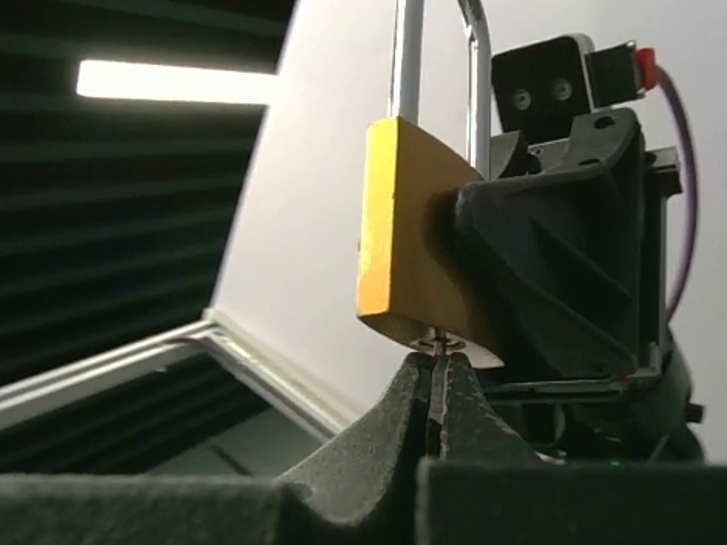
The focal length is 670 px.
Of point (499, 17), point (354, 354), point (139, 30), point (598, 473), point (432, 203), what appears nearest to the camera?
point (598, 473)

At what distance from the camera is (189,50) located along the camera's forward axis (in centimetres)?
266.4

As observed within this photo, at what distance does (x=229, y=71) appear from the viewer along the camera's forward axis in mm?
2848

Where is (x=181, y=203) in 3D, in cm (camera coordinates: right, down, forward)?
(-77.8, -30.2, 309.9)

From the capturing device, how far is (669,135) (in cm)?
60.7

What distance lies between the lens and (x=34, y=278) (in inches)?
111.63

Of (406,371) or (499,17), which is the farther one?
(499,17)

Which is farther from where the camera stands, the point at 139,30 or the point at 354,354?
the point at 139,30

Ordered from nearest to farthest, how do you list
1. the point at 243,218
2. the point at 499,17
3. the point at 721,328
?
the point at 721,328 → the point at 499,17 → the point at 243,218

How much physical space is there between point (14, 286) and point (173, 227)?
66.1 centimetres

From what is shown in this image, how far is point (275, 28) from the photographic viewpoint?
9.345ft

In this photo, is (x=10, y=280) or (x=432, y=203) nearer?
(x=432, y=203)

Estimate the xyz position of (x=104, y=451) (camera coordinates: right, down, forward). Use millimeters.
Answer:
(-1242, 876, 3468)

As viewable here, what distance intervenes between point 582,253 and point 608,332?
0.98 inches

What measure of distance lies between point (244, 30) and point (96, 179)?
818mm

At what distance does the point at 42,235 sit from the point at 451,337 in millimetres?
2868

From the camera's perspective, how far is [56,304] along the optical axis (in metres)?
2.970

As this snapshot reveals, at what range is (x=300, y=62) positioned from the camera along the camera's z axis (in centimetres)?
85.6

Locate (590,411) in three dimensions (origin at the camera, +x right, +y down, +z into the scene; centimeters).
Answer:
(9.8, 6.0, 27.6)

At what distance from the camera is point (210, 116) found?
2.922 meters

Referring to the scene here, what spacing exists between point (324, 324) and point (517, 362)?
0.730 meters

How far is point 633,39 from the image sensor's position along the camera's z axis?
0.612 meters

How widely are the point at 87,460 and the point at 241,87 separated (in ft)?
6.342
